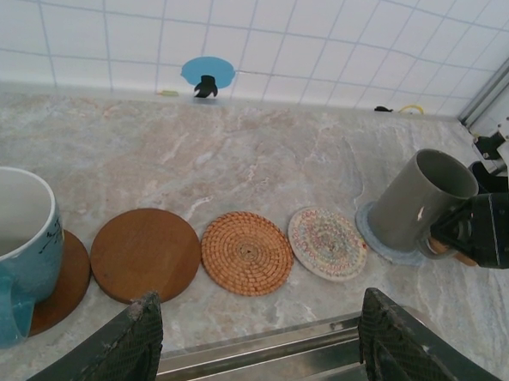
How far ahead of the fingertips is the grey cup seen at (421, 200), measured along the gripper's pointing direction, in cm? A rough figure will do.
26
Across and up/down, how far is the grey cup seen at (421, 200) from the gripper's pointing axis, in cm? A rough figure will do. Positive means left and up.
[-18, -11]
